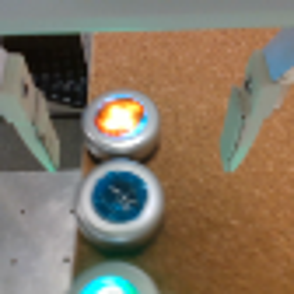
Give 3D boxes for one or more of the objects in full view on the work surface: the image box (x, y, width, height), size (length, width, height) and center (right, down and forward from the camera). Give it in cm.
1. round silver metal container: [77, 158, 87, 90], [6.6, 6.2, 4.1], [-1.9, 4.8, 28.8] cm
2. round silver metal container: [80, 91, 81, 70], [6.7, 6.1, 3.8], [-2.2, -1.3, 32.7] cm

